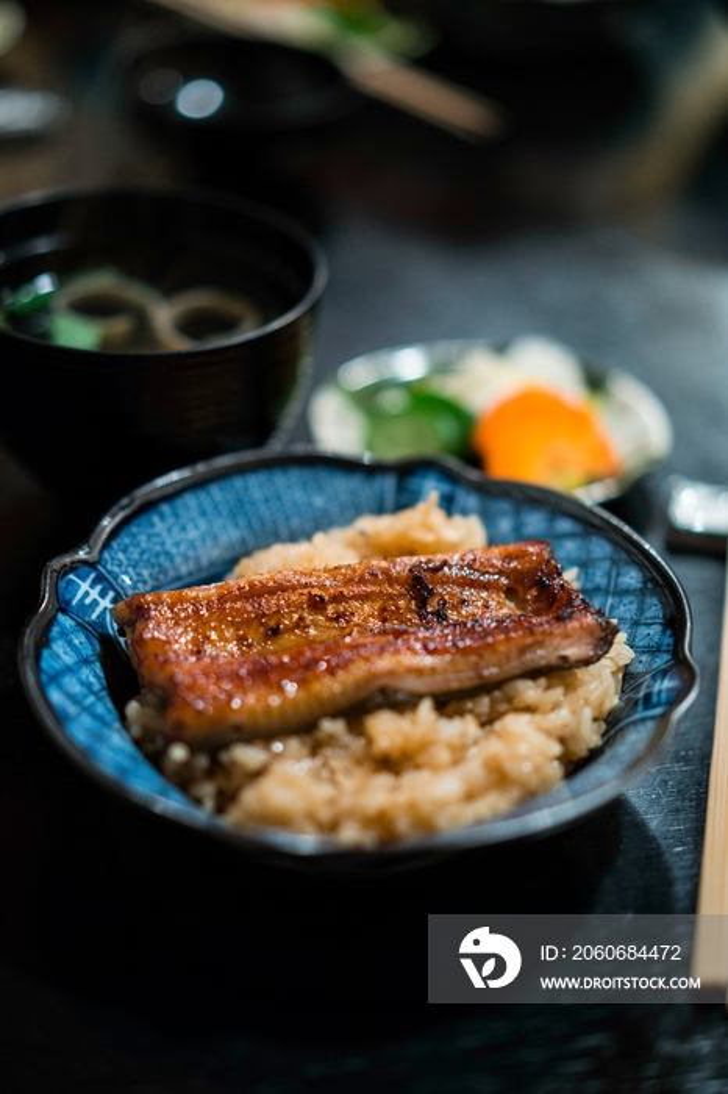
I need the length of the orange pickled vegetable @ (544, 439). Answer in centimetres.
Answer: 4.4 cm
Tell me the actual length of the grilled eel fillet @ (353, 639). Answer in centimetres.
Answer: 10.0 cm
What's the as-the-crow-flies distance from the wooden chopstick @ (425, 96) to the grilled eel fillet @ (353, 639), in centimetres?
Answer: 42.5 cm
